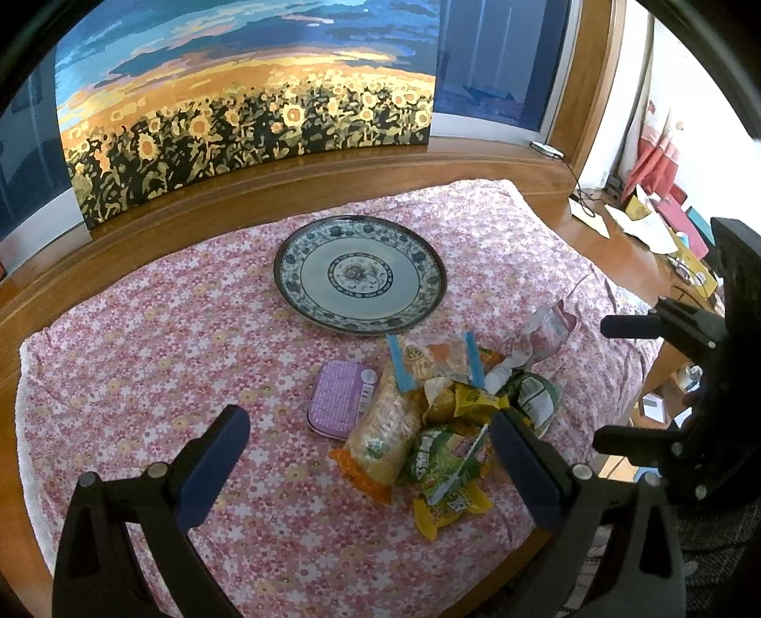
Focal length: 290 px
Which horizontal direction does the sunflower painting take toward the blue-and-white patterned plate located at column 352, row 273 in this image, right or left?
Right
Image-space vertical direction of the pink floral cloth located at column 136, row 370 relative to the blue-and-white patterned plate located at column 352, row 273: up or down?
Down
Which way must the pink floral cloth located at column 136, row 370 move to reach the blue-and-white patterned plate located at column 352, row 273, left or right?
Right
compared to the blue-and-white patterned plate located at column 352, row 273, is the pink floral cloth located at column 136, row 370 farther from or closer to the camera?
Closer
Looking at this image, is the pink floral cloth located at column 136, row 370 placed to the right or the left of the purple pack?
Left
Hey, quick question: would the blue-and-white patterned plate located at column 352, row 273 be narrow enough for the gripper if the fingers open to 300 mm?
Yes
